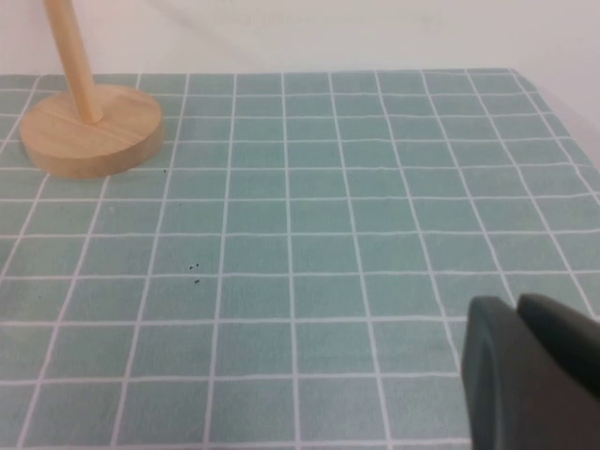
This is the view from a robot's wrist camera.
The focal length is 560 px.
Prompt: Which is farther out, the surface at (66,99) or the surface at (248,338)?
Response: surface at (66,99)

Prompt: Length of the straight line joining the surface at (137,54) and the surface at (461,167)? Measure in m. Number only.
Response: 0.344

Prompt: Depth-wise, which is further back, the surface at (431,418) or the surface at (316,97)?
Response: surface at (316,97)

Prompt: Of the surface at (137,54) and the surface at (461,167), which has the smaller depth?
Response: surface at (461,167)

